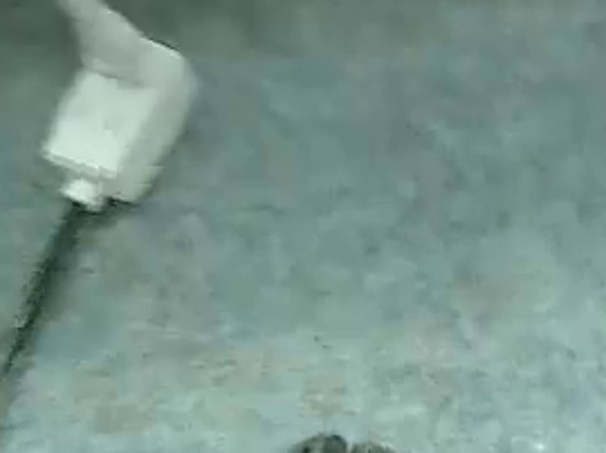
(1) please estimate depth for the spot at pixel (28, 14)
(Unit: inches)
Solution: Approx. 15.2 inches.
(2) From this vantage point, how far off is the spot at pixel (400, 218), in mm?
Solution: Approx. 304 millimeters.
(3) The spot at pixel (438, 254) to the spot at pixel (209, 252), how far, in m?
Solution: Approx. 0.072 meters.
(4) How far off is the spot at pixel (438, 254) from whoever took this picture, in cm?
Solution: Approx. 29.4 centimeters.
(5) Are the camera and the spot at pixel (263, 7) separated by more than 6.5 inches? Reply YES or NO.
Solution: YES.
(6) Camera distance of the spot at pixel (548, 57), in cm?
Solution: Approx. 31.5 centimeters.
